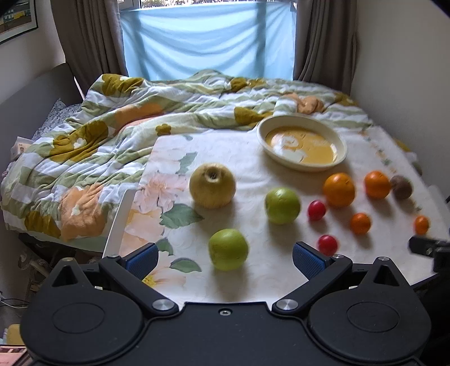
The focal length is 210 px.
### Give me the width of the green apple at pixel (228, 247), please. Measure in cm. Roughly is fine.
The green apple at pixel (228, 247): about 5cm.

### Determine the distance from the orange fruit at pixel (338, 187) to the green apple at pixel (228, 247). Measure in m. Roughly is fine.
Approximately 0.19m.

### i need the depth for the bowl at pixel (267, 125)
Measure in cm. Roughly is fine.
About 44cm from the camera.

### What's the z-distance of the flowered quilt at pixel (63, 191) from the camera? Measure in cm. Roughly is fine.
Maybe 62cm.

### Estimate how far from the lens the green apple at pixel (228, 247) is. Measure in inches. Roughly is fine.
I'd say 9in.

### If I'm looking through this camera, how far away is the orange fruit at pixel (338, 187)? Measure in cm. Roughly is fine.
The orange fruit at pixel (338, 187) sits about 29cm away.

